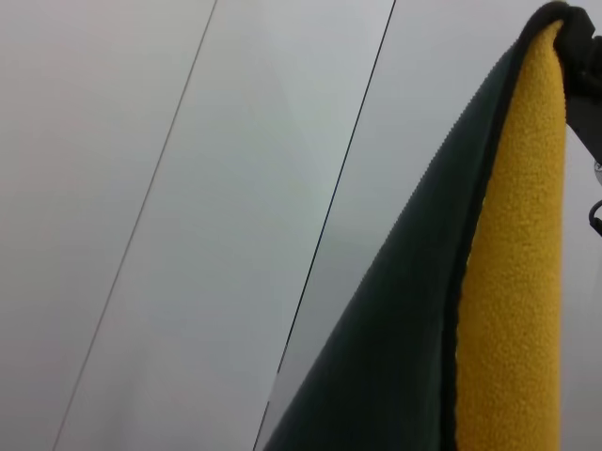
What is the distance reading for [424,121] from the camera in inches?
37.06

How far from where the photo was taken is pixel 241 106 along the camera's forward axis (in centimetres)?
72.3

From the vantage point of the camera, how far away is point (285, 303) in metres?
0.882

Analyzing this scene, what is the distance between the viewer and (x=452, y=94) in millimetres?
940

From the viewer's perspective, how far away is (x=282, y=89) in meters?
0.793

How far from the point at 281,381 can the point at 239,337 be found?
0.478ft

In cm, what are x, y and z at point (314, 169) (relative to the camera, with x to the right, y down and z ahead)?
(3.1, -9.2, 89.8)

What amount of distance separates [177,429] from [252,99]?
415 mm

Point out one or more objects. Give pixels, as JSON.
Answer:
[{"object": "hanging towel", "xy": [512, 281]}]

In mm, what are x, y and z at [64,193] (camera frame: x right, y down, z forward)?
(-203, -31, 510)

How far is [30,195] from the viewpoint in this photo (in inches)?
19.03

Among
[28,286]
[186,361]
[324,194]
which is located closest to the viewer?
[28,286]

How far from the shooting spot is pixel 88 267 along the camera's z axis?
1.766 ft

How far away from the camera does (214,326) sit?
0.732m

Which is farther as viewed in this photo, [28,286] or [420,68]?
[420,68]

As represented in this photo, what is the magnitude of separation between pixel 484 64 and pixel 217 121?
0.491 metres

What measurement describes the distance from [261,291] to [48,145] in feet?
1.309

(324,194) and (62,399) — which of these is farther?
(324,194)
